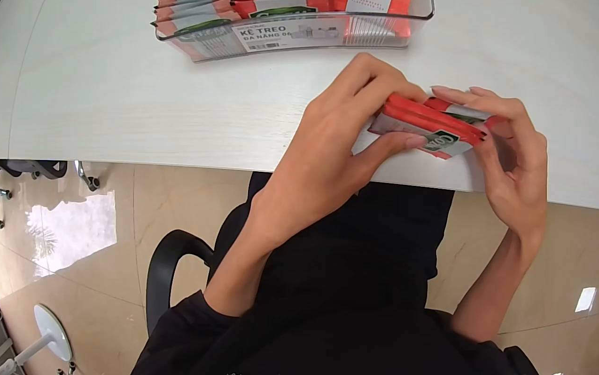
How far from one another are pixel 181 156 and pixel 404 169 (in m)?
0.199

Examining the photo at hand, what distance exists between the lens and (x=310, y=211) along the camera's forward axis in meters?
0.208

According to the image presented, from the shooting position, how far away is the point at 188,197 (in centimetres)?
104.2

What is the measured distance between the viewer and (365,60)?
18.6 cm

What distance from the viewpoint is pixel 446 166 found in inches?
9.36

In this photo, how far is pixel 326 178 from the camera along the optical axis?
19.3 centimetres

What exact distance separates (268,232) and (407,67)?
0.614 ft

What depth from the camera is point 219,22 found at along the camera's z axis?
7.07 inches

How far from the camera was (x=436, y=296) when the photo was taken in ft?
3.298

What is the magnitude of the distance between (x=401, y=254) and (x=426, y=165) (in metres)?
0.260

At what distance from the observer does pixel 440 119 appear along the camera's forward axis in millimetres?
177

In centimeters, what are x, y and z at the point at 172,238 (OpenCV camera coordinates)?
(-23.9, 9.0, 49.8)

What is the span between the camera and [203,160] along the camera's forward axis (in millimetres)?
248

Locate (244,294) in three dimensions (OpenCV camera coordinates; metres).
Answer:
(-0.063, 0.116, 0.299)

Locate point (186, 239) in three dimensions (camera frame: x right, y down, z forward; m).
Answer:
(-0.217, 0.094, 0.513)
